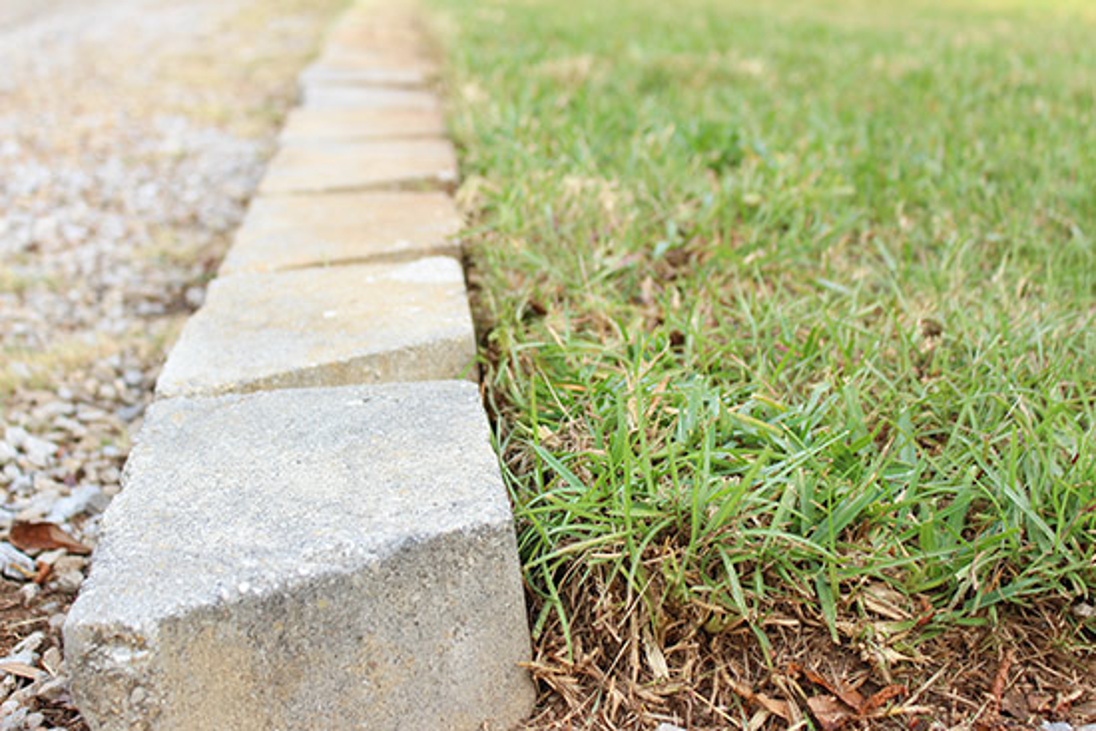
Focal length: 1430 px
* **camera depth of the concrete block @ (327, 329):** 869 millimeters.
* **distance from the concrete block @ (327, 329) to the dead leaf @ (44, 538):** 201 millimeters.
